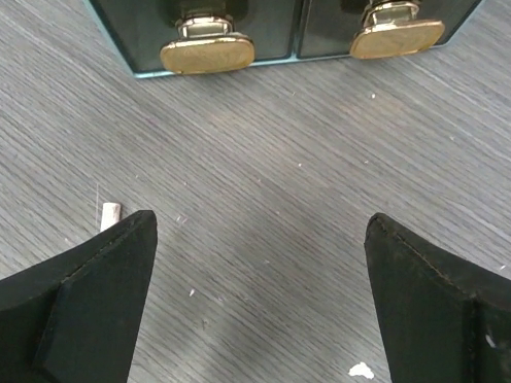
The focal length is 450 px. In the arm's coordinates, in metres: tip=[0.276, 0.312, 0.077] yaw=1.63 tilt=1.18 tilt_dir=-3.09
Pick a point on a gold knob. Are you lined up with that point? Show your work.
Gold knob: at (209, 49)
Going straight down, the gripper lands at: (257, 246)
Gap right in the picture: about -0.020 m
Gap up in the picture: about 0.072 m
Picture right, in the arm's axes = (cos(yaw), sin(yaw)) = (cos(1.63), sin(1.63)) = (-0.059, 0.998)
Picture up, in the arm's axes = (-sin(yaw), cos(yaw)) = (-0.998, -0.059)
Move = gap right * picture right + gap up * picture up = -0.020 * (-0.059, 0.998) + 0.072 * (-0.998, -0.059) = (-0.071, -0.024) m
Goal = tip + move = (0.276, 0.312) + (-0.071, -0.024) = (0.205, 0.288) m
Distance to move = sqrt((-0.071)^2 + (-0.024)^2) = 0.075 m
Lined up (within 0.02 m)? 0.075 >= 0.02, so no
